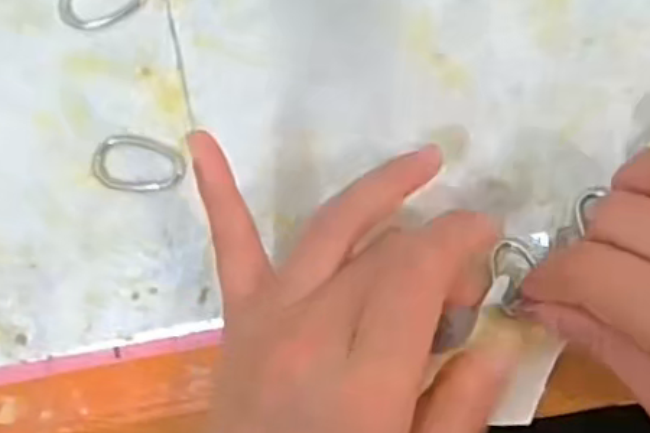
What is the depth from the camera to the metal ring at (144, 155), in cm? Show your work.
Opposite edges: (91, 156), (186, 175)
Actual size across the line of sight ~ 3.5 cm
Apparent size = sqrt((186 - 91)**2 + (175 - 156)**2) = 97 px
Focal length ~ 820 px
Depth = focal length * actual size / apparent size = 820 * 3.5 / 97 = 29.6 cm
